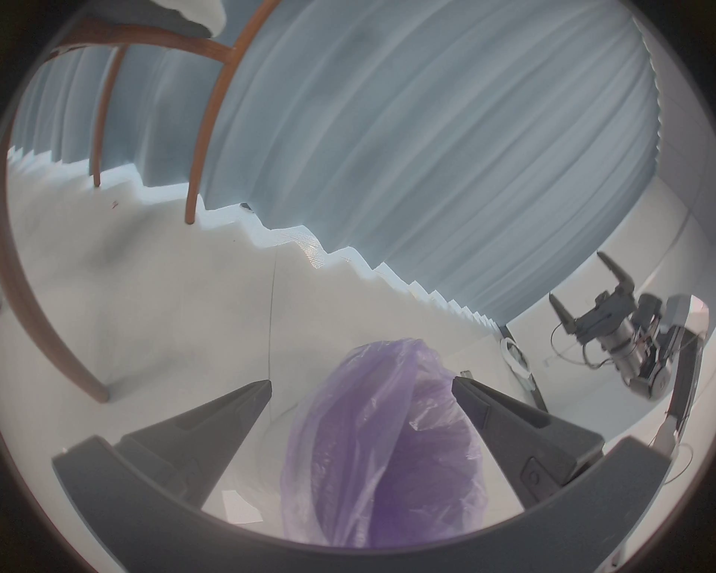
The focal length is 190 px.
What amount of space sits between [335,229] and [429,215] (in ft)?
1.042

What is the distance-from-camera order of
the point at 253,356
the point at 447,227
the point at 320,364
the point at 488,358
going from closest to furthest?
the point at 253,356 < the point at 320,364 < the point at 447,227 < the point at 488,358

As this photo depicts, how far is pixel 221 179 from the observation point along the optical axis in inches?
15.68

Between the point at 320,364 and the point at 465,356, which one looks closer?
the point at 320,364

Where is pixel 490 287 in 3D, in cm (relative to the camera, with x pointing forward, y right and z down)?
(110.9, 86.0, -0.5)

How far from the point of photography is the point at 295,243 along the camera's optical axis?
2.109 feet

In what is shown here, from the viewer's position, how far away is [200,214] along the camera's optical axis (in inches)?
17.75

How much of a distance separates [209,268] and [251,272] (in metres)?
0.103

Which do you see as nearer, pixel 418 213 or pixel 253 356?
pixel 253 356

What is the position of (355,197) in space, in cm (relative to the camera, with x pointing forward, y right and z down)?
(53.9, -0.7, -26.6)

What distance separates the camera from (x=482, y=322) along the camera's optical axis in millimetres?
1516

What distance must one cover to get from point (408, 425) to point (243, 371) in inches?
11.39

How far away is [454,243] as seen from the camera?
72.9cm

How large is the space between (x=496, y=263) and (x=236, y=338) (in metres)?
1.206

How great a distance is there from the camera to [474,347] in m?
1.043

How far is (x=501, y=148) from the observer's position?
1.387ft

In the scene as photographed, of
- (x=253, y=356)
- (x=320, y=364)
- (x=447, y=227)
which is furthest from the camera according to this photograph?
(x=447, y=227)

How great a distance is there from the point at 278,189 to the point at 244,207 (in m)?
0.218

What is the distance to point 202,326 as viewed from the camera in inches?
11.97

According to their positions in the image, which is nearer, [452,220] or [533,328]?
[452,220]

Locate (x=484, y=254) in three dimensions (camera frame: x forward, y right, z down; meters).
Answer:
(0.867, 0.643, -0.170)

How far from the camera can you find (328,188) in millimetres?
564

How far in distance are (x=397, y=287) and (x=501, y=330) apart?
1.767m
